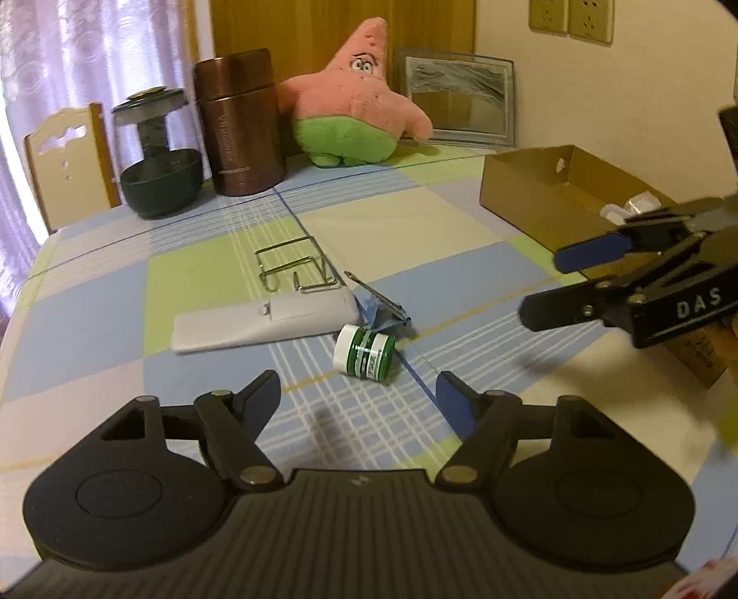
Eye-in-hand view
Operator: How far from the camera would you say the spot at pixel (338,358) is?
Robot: ~20.6 cm.
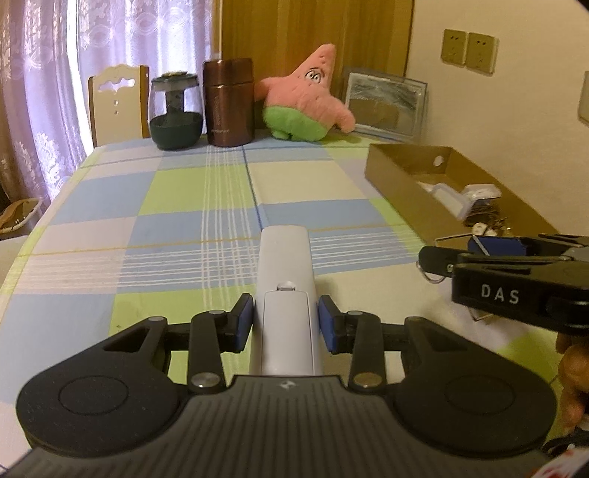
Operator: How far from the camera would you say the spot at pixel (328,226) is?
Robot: ~36.4 cm.
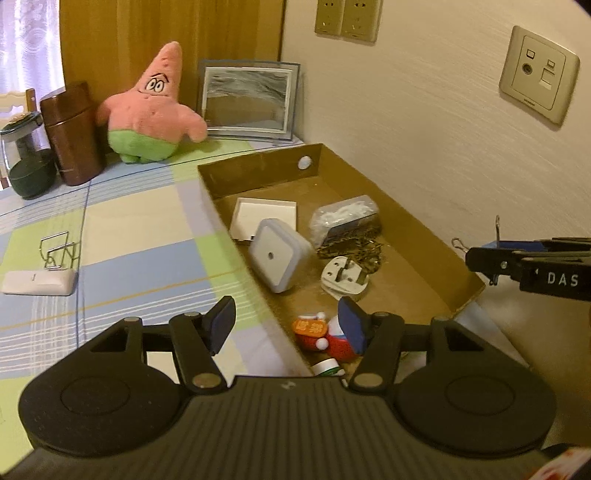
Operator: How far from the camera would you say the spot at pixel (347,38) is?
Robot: ~37.9 cm.
